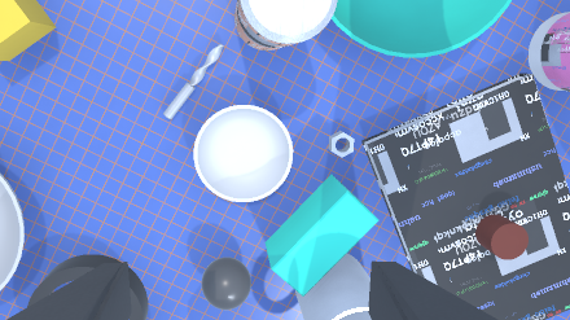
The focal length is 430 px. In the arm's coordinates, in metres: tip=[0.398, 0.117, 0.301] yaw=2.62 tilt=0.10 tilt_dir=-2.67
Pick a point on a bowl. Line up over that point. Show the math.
Bowl: pixel (242, 153)
Where the gripper would land: (232, 139)
Error right in the picture: about 0.008 m
Error up in the picture: about -0.013 m
Picture right, in the arm's axes = (cos(yaw), sin(yaw)) = (cos(2.62), sin(2.62)) = (-0.867, 0.498)
Picture up, in the arm's axes = (-sin(yaw), cos(yaw)) = (-0.498, -0.867)
Move = error right * picture right + error up * picture up = 0.008 * (-0.867, 0.498) + (-0.013) * (-0.498, -0.867) = (0.000, 0.015) m
New position = tip + move = (0.398, 0.117) + (0.000, 0.015) = (0.398, 0.132) m
Distance to move = sqrt(0.000^2 + 0.015^2) = 0.015 m
Already lined up (within 0.02 m)? 0.015 < 0.02, so yes
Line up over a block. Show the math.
Block: pixel (318, 234)
Where the gripper would land: (232, 139)
Error right in the picture: about 0.064 m
Error up in the picture: about -0.068 m
Picture right, in the arm's axes = (cos(yaw), sin(yaw)) = (cos(2.62), sin(2.62)) = (-0.867, 0.498)
Picture up, in the arm's axes = (-sin(yaw), cos(yaw)) = (-0.498, -0.867)
Move = error right * picture right + error up * picture up = 0.064 * (-0.867, 0.498) + (-0.068) * (-0.498, -0.867) = (-0.022, 0.091) m
New position = tip + move = (0.398, 0.117) + (-0.022, 0.091) = (0.376, 0.208) m
Distance to move = sqrt((-0.022)^2 + 0.091^2) = 0.094 m
Already lined up (within 0.02 m)? 0.094 >= 0.02, so no
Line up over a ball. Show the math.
Ball: pixel (226, 283)
Where the gripper would land: (232, 139)
Error right in the picture: about -0.008 m
Error up in the picture: about -0.112 m
Picture right, in the arm's axes = (cos(yaw), sin(yaw)) = (cos(2.62), sin(2.62)) = (-0.867, 0.498)
Picture up, in the arm's axes = (-sin(yaw), cos(yaw)) = (-0.498, -0.867)
Move = error right * picture right + error up * picture up = -0.008 * (-0.867, 0.498) + (-0.112) * (-0.498, -0.867) = (0.063, 0.093) m
New position = tip + move = (0.398, 0.117) + (0.063, 0.093) = (0.461, 0.210) m
Distance to move = sqrt(0.063^2 + 0.093^2) = 0.112 m
Already lined up (within 0.02 m)? 0.112 >= 0.02, so no
